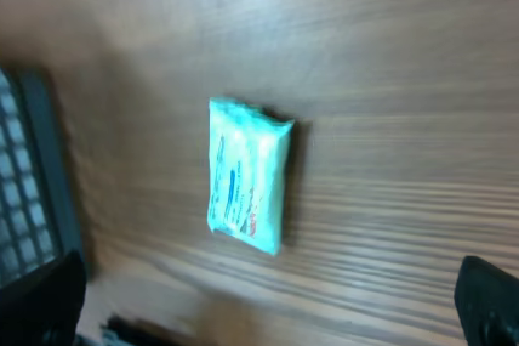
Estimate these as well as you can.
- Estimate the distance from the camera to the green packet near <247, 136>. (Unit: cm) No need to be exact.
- 31 cm
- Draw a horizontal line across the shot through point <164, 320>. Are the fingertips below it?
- No
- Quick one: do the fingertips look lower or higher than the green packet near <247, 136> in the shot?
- Lower
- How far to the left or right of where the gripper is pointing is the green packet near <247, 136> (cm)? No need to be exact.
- Left: 2 cm
